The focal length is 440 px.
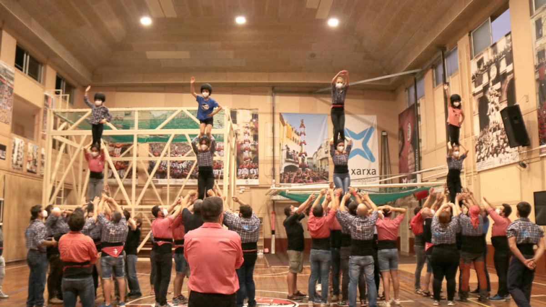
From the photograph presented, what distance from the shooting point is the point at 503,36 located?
1280 centimetres

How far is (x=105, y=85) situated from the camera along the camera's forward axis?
20.3 m

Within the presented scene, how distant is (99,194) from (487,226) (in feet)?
28.1

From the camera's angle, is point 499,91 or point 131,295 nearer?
point 131,295

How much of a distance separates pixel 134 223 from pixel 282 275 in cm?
513

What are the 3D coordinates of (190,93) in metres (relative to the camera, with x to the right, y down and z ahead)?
(-3.87, -2.84, 20.75)

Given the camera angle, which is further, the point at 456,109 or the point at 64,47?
the point at 64,47

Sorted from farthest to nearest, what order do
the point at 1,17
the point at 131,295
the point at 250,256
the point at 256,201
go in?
1. the point at 256,201
2. the point at 1,17
3. the point at 131,295
4. the point at 250,256

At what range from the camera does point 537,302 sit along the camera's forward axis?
27.2ft

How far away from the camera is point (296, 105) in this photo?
68.2ft

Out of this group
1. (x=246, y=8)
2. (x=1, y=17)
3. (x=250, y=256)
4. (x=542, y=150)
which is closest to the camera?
(x=250, y=256)

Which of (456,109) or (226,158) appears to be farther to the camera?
(226,158)

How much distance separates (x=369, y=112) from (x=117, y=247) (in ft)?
51.2

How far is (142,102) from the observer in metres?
20.5

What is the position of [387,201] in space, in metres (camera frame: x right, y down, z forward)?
(4.11, 1.72, 15.91)

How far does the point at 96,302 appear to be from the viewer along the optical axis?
850 centimetres

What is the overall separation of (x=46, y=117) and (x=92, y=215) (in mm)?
10310

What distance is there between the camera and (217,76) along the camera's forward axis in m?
20.2

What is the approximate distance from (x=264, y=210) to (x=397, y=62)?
876 cm

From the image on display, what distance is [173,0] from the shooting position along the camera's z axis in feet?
53.6

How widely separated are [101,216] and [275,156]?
1309cm

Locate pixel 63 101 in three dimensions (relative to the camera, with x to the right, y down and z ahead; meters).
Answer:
(-8.87, -2.20, 18.73)

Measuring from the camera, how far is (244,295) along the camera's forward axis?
7.43m
